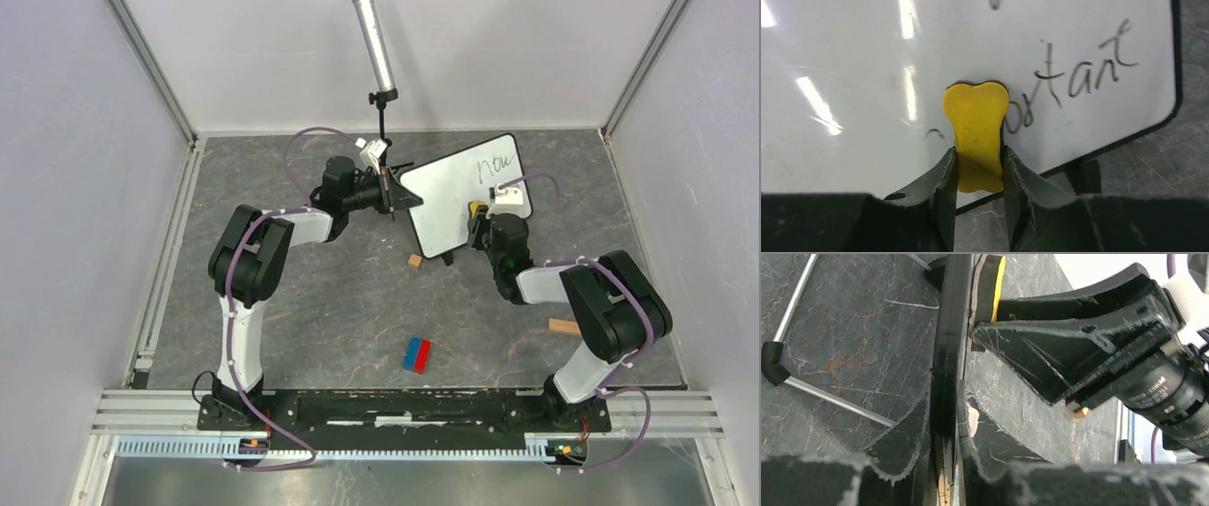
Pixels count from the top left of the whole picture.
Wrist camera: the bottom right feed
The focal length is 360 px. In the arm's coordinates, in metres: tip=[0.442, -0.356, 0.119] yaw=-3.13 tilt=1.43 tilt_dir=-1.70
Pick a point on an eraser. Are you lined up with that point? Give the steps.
Eraser: pixel (991, 287)
Where the gripper would land if lowered vertically: (824, 435)
Offset right in the image: about 0.066 m
Offset up in the image: about 0.100 m
Image right, in the arm's axes = (cos(yaw), sin(yaw)) = (cos(-3.13), sin(-3.13)) = (-1.000, -0.012)
Image up, in the arm's axes = (-sin(yaw), cos(yaw)) = (0.012, -1.000)
Move = offset right * image right + offset up * image up = 0.066 * (-1.000, -0.012) + 0.100 * (0.012, -1.000) = (-0.065, -0.101) m
Goal = tip + move = (0.442, -0.356) + (-0.065, -0.101) = (0.377, -0.457) m
Distance to move = sqrt((-0.065)^2 + (-0.101)^2) = 0.120 m
Lined up (within 0.02 m)? 0.120 >= 0.02, so no
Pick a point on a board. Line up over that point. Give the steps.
Board: pixel (959, 294)
Where the gripper would land if lowered vertically: (824, 435)
Offset right in the image: about -0.029 m, ignoring height (the point only appears right of the landing spot because of the viewpoint)
Offset up in the image: about 0.014 m
Image right, in the arm's axes = (cos(yaw), sin(yaw)) = (cos(-3.13), sin(-3.13)) = (-1.000, -0.012)
Image up, in the arm's axes = (-sin(yaw), cos(yaw)) = (0.012, -1.000)
Move = offset right * image right + offset up * image up = -0.029 * (-1.000, -0.012) + 0.014 * (0.012, -1.000) = (0.029, -0.014) m
Goal = tip + move = (0.442, -0.356) + (0.029, -0.014) = (0.471, -0.370) m
Distance to move = sqrt(0.029^2 + (-0.014)^2) = 0.032 m
Lined up already (within 0.02 m)? 0.032 >= 0.02, so no
